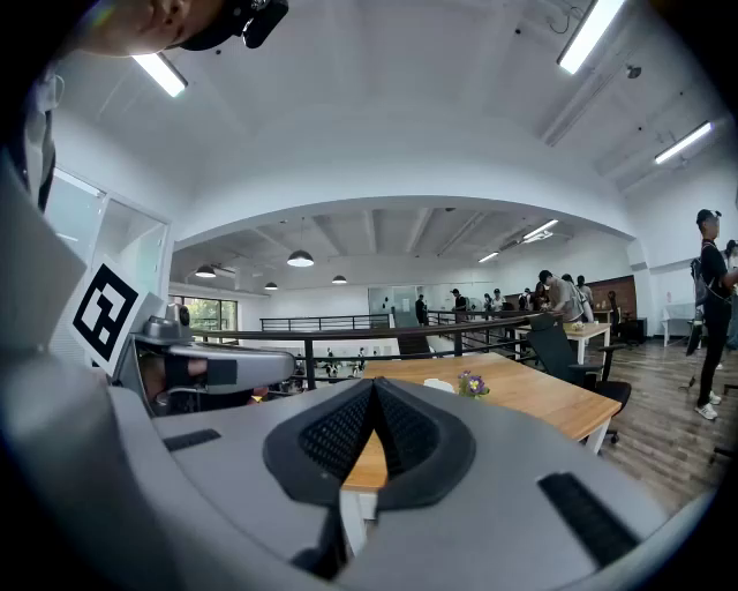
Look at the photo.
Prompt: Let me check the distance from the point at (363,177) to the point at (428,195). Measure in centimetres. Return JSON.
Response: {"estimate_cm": 60.3}

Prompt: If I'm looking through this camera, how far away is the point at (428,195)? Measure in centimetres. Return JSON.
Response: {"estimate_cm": 137.2}

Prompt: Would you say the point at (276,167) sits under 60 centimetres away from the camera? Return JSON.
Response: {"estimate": false}

